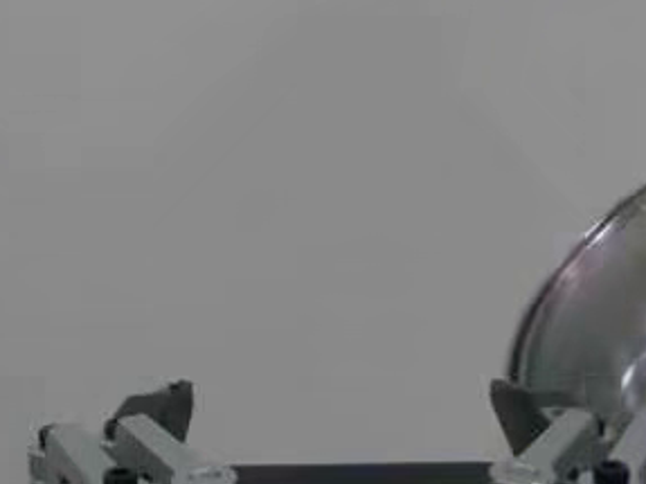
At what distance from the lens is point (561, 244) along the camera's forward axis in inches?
23.81

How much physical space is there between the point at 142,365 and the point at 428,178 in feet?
0.906

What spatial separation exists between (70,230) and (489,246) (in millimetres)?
336

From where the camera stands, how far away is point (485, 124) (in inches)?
23.14

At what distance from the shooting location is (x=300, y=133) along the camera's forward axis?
580 mm

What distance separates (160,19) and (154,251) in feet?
0.591

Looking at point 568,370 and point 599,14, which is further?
point 599,14

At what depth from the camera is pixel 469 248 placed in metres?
0.602

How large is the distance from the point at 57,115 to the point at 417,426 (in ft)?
1.255

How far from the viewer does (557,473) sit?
0.553 ft

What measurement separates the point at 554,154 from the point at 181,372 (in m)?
0.349

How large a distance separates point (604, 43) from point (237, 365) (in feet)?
1.280

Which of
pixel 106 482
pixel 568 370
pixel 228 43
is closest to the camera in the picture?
pixel 106 482

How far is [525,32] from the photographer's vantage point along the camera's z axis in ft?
1.900

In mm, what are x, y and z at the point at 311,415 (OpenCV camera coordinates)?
(-10, 142, 615)

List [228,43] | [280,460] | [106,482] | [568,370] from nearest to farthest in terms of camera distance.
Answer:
1. [106,482]
2. [568,370]
3. [228,43]
4. [280,460]

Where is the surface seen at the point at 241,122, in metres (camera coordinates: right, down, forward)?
(-0.064, -0.093, 0.575)

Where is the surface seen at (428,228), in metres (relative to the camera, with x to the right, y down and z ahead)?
(0.084, -0.011, 0.598)

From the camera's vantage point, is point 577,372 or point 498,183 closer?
point 577,372

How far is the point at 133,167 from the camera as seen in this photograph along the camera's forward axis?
576 mm

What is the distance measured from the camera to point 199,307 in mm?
597

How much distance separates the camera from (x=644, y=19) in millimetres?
584

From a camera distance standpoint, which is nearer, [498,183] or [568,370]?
[568,370]
